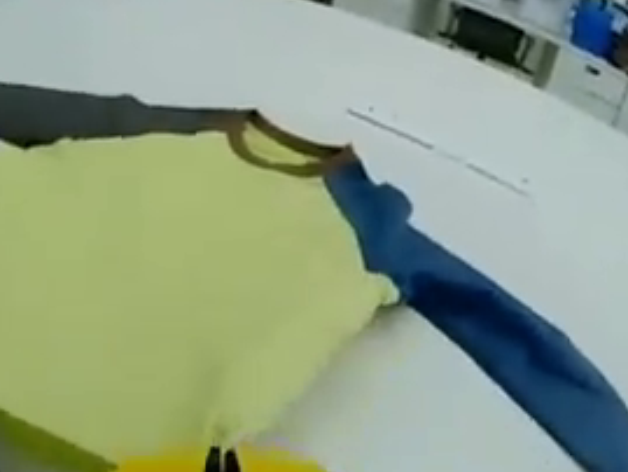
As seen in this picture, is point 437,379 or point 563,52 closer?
point 437,379

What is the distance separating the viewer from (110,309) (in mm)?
290

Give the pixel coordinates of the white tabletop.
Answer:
(584, 255)

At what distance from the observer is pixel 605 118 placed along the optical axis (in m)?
2.09

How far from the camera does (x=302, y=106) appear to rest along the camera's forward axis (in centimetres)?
63.1

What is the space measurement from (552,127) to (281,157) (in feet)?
2.03

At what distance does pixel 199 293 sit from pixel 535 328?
0.876ft

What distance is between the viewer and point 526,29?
210.5cm

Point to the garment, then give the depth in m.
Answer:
(106, 279), 0.309 m

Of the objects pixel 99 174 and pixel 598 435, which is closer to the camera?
pixel 598 435

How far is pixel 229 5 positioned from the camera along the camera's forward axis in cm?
99.2

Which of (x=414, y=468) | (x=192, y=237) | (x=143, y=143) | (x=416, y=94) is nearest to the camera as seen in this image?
(x=414, y=468)

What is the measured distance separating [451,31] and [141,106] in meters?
3.11

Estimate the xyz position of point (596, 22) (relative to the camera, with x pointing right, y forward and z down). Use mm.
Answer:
(1471, 2029, -1039)

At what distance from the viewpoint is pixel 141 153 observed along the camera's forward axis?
44.9 centimetres

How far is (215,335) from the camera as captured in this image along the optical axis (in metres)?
0.30

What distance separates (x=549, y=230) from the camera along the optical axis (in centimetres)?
54.0

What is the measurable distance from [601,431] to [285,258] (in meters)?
0.29

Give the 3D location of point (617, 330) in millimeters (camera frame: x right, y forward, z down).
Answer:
(310, 424, 92)
